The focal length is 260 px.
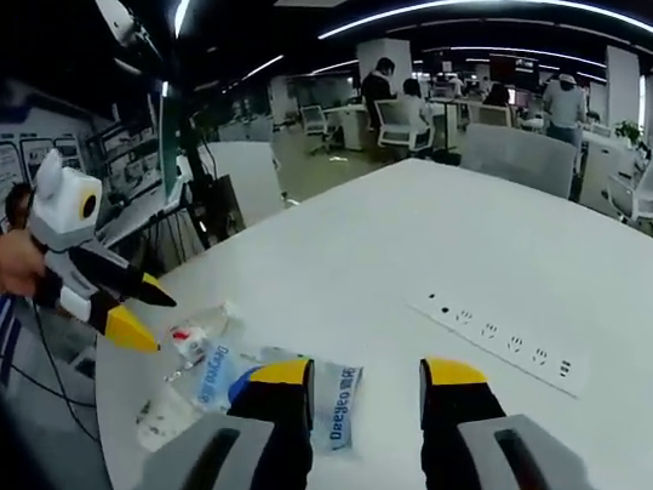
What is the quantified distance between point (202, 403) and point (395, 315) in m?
0.294

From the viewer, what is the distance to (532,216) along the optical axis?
469 mm

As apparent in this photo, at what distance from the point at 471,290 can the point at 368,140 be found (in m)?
3.919

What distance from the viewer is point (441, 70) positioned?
2441 millimetres

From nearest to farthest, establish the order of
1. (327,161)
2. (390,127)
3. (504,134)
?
(504,134), (390,127), (327,161)

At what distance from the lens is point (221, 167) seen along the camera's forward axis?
6.002 feet

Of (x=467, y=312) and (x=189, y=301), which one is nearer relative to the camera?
(x=467, y=312)

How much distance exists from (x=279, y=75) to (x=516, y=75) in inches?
173.33

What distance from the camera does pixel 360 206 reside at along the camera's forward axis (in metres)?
0.644

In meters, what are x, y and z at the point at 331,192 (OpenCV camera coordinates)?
(0.013, -0.158, 0.760)

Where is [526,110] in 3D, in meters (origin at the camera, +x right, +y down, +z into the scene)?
(2.182, -1.543, 1.923)

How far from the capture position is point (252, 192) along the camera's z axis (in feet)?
6.649

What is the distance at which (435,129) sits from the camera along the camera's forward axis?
2.851 meters

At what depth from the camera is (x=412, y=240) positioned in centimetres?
48.2

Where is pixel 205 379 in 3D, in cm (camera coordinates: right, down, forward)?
(-16.7, 17.4, 27.9)

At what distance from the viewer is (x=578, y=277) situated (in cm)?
28.8

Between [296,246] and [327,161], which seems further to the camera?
[327,161]

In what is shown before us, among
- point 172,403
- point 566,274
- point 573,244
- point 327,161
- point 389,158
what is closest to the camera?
point 172,403

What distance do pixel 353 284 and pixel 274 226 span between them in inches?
12.12

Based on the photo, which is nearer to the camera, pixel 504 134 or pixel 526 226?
pixel 526 226

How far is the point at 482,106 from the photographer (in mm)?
1852

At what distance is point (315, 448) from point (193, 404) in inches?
7.06

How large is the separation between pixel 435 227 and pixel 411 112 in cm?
232.9
